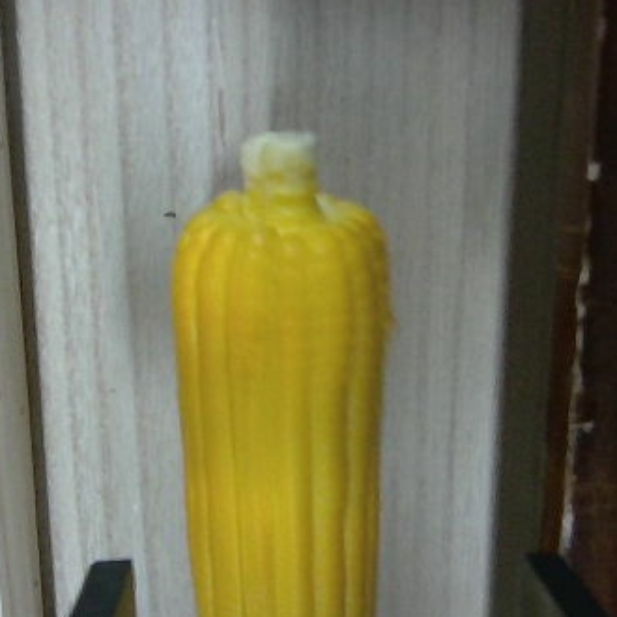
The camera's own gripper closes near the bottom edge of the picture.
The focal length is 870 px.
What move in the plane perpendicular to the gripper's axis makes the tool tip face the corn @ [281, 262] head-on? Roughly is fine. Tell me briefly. Jog 1 centimetre to the left and 6 centimetres up.
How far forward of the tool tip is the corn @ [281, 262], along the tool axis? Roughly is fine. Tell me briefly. That'd be 4 centimetres.
